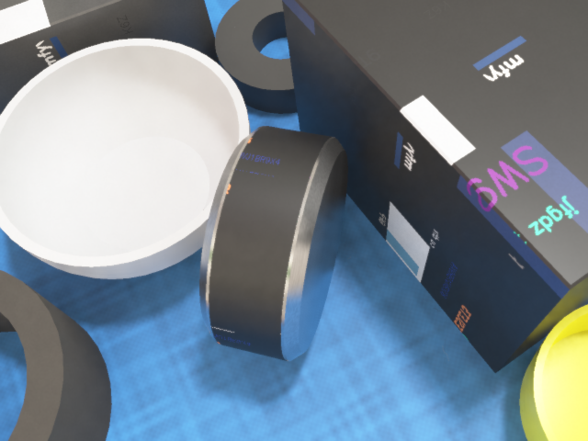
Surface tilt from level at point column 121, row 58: 86°
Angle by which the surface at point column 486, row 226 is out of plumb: 0°
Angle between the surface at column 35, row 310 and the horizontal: 0°
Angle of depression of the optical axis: 63°
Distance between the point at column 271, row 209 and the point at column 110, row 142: 14.3cm
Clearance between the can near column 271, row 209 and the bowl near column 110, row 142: 0.5cm
